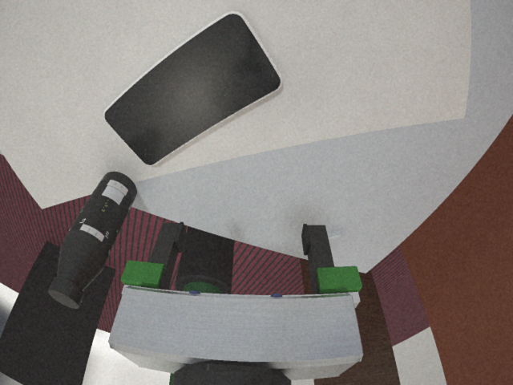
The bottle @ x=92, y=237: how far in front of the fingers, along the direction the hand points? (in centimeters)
2 cm
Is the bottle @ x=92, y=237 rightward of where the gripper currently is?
no
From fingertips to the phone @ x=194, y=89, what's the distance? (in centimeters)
12 cm
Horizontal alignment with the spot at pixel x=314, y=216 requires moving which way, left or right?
right
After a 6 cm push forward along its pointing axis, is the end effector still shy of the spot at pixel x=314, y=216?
yes
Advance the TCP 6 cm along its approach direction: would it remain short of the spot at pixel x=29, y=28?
yes
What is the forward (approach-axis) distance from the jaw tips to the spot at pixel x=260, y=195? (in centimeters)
11 cm
